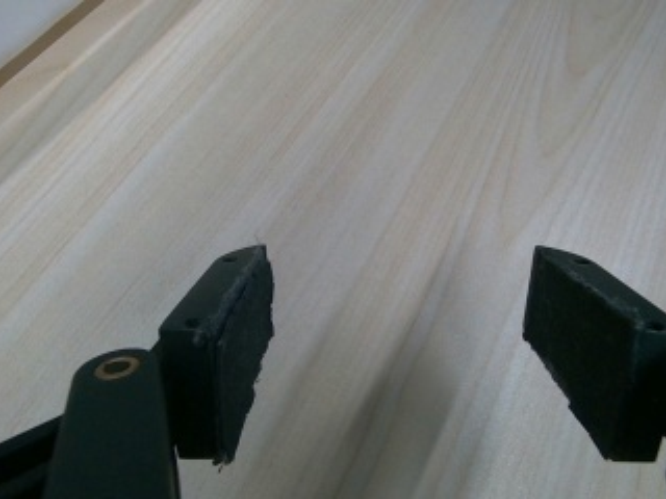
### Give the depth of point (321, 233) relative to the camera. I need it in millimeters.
Estimated at 146 mm.

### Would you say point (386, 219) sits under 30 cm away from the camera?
Yes

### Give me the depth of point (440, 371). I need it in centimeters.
Point (440, 371) sits about 13.0 cm away.

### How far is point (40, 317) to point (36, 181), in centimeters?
Approximately 4.6 cm.

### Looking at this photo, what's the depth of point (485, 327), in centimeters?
Point (485, 327) sits about 13.5 cm away.

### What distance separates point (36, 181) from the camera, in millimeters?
The camera is 152 mm from point (36, 181).

